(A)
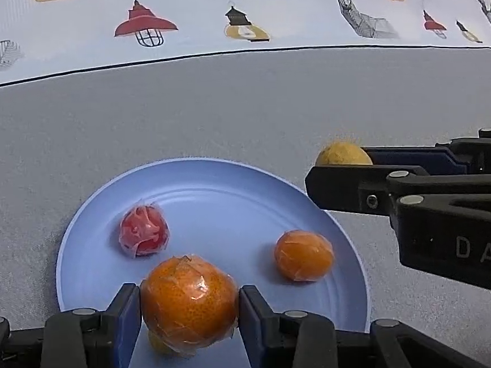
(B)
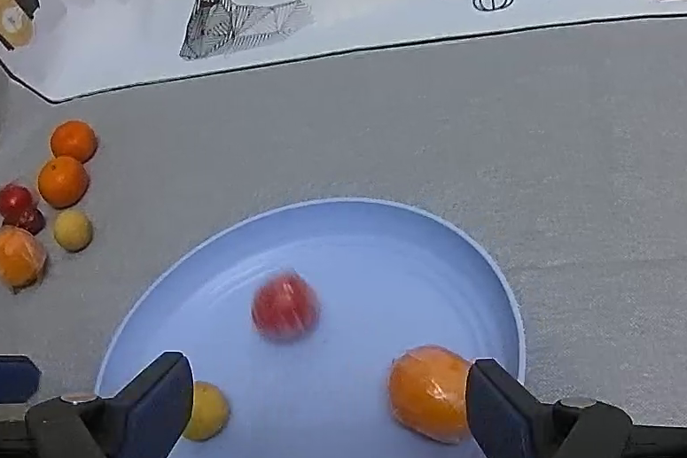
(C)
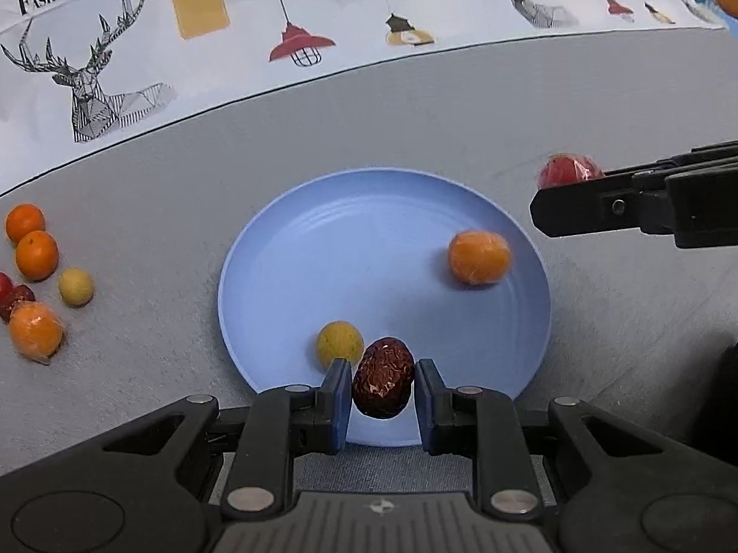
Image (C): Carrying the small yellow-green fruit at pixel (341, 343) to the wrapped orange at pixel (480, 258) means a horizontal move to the right in the frame.
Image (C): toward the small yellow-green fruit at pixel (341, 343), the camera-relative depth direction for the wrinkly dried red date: farther
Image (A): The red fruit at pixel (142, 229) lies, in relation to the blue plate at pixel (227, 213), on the left side of it in the image.
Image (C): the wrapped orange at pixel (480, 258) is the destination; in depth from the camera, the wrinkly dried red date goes farther
